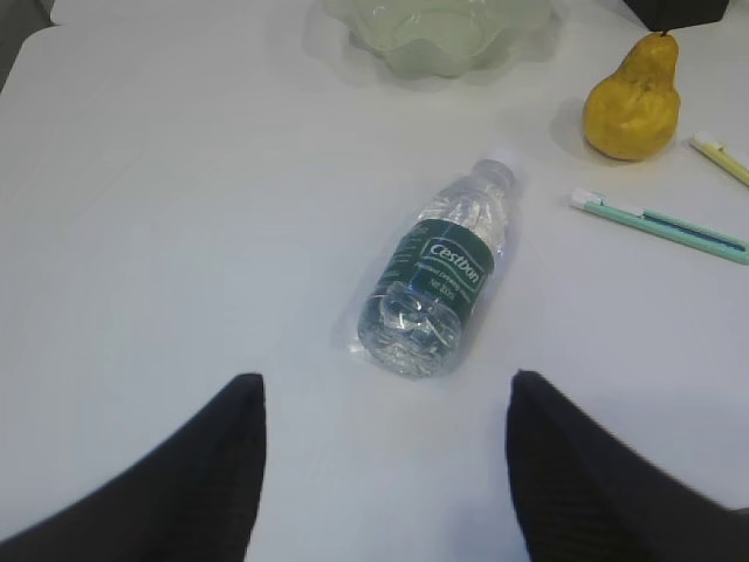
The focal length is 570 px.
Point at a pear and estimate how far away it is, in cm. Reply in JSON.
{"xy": [630, 120], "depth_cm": 42.2}
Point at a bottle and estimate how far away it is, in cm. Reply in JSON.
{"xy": [417, 310], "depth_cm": 32.6}
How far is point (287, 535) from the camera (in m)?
0.313
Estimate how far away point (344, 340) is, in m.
0.381
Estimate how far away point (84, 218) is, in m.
0.463
